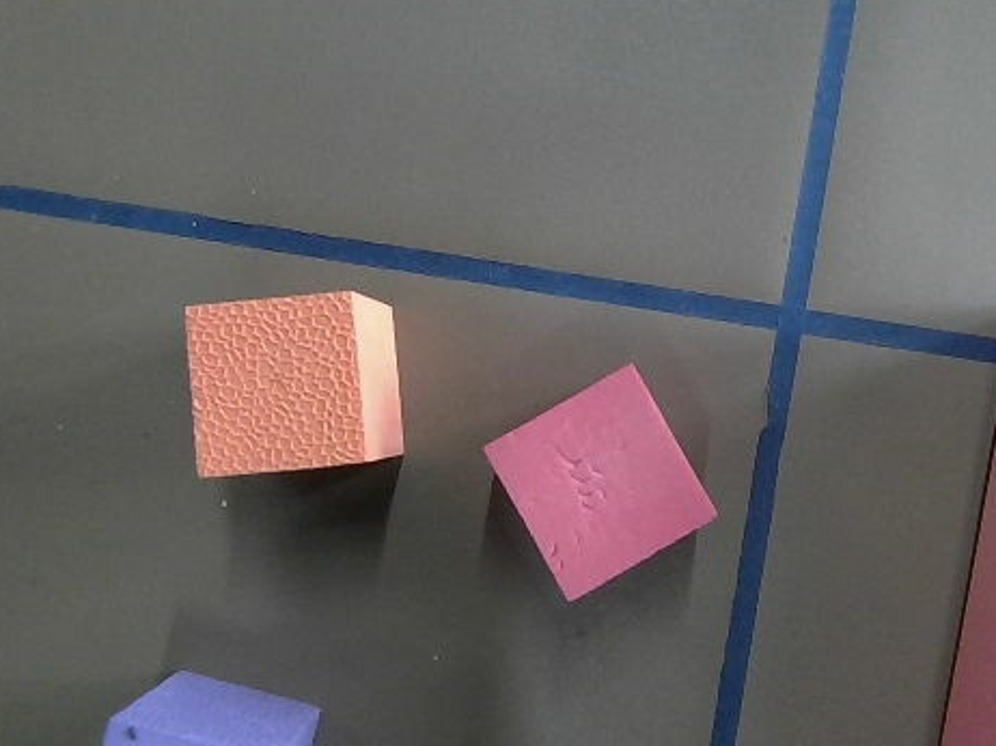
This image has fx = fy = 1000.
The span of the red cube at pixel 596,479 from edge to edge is 5.9 centimetres.
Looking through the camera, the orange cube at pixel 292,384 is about 34.3 centimetres away.
